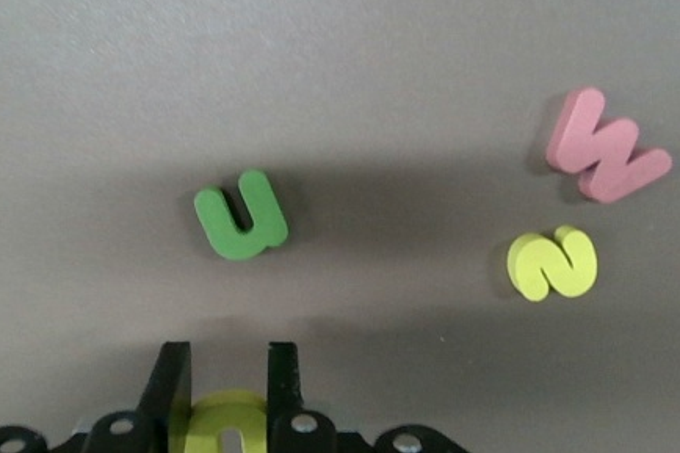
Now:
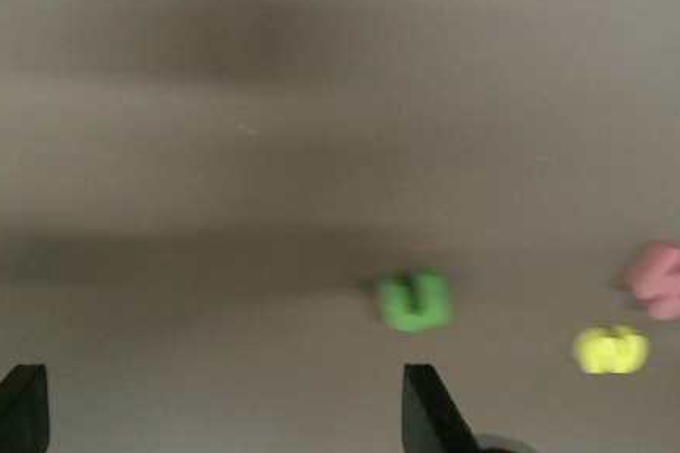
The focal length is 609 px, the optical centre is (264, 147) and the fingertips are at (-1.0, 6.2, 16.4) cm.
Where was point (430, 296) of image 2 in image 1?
[256, 202]
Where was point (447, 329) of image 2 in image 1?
[304, 257]
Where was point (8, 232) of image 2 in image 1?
out of view
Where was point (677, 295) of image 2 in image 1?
[615, 162]
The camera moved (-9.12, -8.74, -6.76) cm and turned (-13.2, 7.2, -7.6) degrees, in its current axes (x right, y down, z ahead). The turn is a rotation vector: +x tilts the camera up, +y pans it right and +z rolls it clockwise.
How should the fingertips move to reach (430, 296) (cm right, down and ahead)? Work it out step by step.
Same point in image 1: (256, 202)
Lens distortion: small
Corrected for the turn = (256, 202) rotated by (13.2, -7.2, 7.6) degrees = (181, 54)
Shift in x = 181 - 430 = -249 px
Pixels from centre = 181 - 264 = -83 px
Depth = (focal length * move right - pixels from centre * move ahead) / shift = (609 * (-9.12) - (-83) * (-6.76)) / (-249) = (-5554.08 - 561.08) / (-249) = -6115.16 / (-249) = 24.6 cm
Right of the camera = (x - centre x) * depth / focal length = (430 - 264) * 24.6 / 609 = 6.7 cm
Down from the camera = (y - centre y) * depth / focal length = (296 - 147) * 24.6 / 609 = 6.0 cm
Offset = (right, down, depth) - fingertips = (6.7, 6.0, 24.6) - (-1.0, 6.2, 16.4) = (7.7, -0.2, 8.2) cm
If I closed now, would that point be between the fingertips? no
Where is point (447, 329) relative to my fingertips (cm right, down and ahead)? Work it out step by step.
Same point in image 1: (304, 257)
Lens distortion: small
Corrected for the turn = (304, 257) rotated by (13.2, -7.2, 7.6) degrees = (222, 115)
Shift in x = 222 - 447 = -225 px
Pixels from centre = 222 - 264 = -42 px
Depth = (focal length * move right - pixels from centre * move ahead) / shift = (609 * (-9.12) - (-42) * (-6.76)) / (-225) = (-5554.08 - 283.92) / (-225) = -5838 / (-225) = 25.9 cm
Right of the camera = (x - centre x) * depth / focal length = (447 - 264) * 25.9 / 609 = 7.8 cm
Down from the camera = (y - centre y) * depth / focal length = (329 - 147) * 25.9 / 609 = 7.7 cm
Offset = (right, down, depth) - fingertips = (7.8, 7.7, 25.9) - (-1.0, 6.2, 16.4) = (8.8, 1.5, 9.5) cm
If I closed now, would that point be between the fingertips? no
